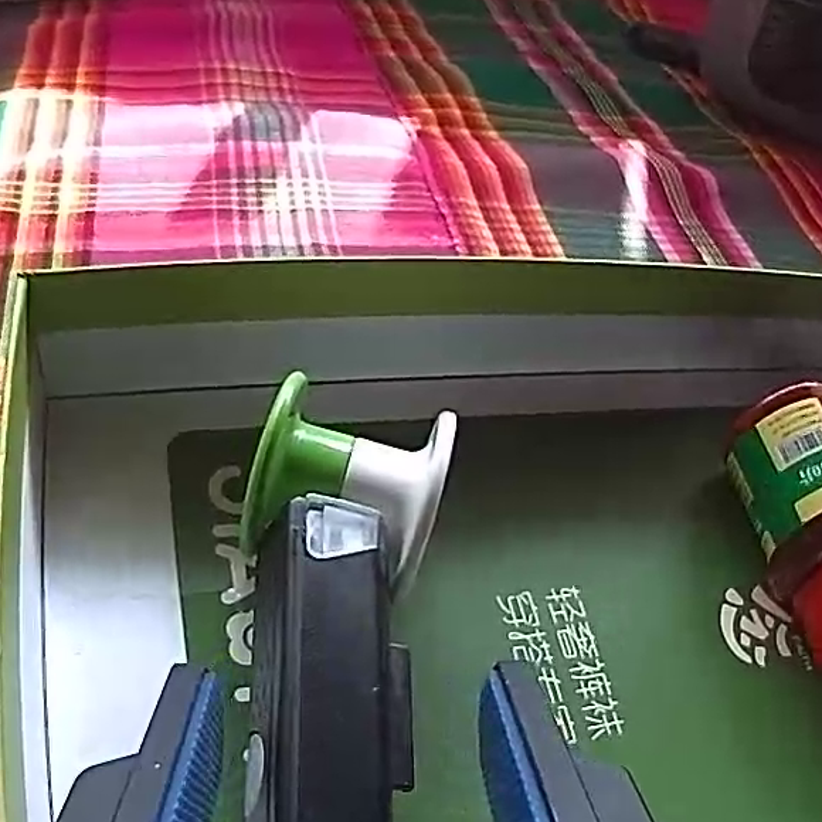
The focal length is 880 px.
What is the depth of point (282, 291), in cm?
16.9
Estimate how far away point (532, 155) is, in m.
0.270
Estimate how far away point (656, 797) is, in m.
0.145
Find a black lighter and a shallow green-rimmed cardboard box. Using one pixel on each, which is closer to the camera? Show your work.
Black lighter: at (326, 763), depth ~ 11.6 cm
Shallow green-rimmed cardboard box: at (594, 546), depth ~ 17.7 cm
Depths: 11.6 < 17.7
Closer to the camera: black lighter
